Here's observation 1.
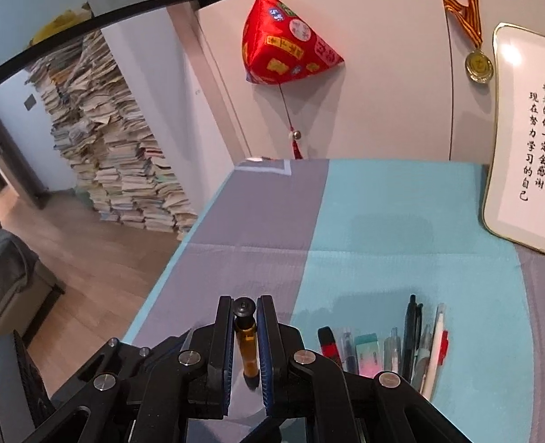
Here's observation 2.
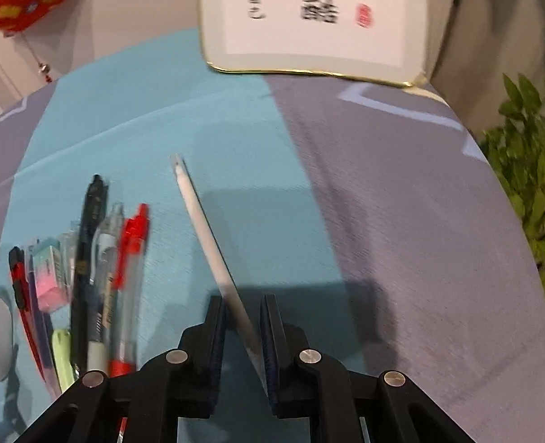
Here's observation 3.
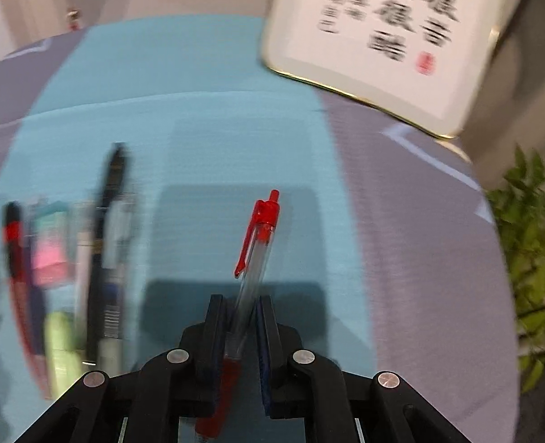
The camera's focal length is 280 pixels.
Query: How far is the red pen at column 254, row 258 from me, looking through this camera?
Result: Depth: 12.7 centimeters.
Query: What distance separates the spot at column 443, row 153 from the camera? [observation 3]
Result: I'd say 20.6 centimeters.
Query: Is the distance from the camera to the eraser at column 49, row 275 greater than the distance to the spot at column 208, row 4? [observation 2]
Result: Nope.
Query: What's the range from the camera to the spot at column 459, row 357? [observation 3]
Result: Close to 12.9 centimeters.
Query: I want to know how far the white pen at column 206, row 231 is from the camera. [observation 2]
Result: The depth is 14.3 centimeters.
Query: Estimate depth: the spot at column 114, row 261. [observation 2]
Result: Its depth is about 13.0 centimeters.
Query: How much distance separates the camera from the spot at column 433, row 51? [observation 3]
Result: Roughly 16.9 centimeters from the viewpoint.
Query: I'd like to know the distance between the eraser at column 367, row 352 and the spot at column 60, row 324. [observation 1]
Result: Best guess: 138.7 centimeters.
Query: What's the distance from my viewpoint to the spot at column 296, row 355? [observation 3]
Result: The camera is 7.8 centimeters from the spot at column 296, row 355.
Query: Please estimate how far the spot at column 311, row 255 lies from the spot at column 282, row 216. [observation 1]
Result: My estimate is 7.8 centimeters.
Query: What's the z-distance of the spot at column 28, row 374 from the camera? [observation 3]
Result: Close to 8.3 centimeters.
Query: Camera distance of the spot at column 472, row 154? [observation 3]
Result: 22.2 centimeters.
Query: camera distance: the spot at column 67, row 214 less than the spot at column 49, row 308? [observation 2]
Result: Nope.
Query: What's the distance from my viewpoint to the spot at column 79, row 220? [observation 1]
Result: 167.1 centimeters.
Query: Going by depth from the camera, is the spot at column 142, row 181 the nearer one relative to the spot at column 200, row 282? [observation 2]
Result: Nope.
